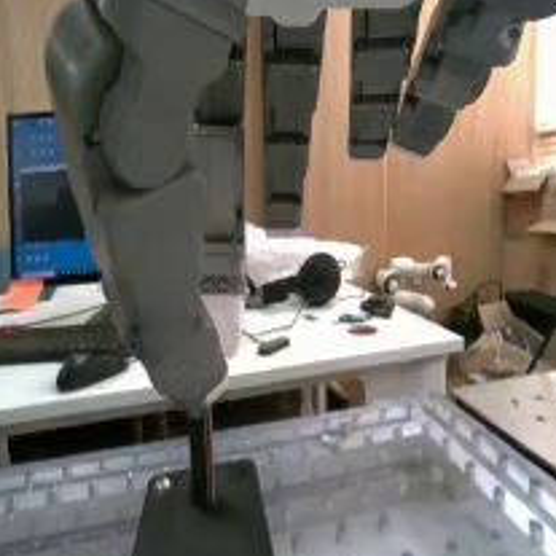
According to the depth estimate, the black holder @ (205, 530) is 19 cm from the camera.
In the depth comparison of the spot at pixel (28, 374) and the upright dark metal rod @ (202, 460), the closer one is the upright dark metal rod @ (202, 460).
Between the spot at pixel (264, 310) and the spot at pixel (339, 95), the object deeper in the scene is the spot at pixel (339, 95).
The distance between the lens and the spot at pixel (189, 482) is 23 cm.
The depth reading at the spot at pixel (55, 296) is 122 cm.
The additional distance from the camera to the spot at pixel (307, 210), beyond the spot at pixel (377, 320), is 173 cm.
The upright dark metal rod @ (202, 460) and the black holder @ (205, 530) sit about 3 cm from each other.
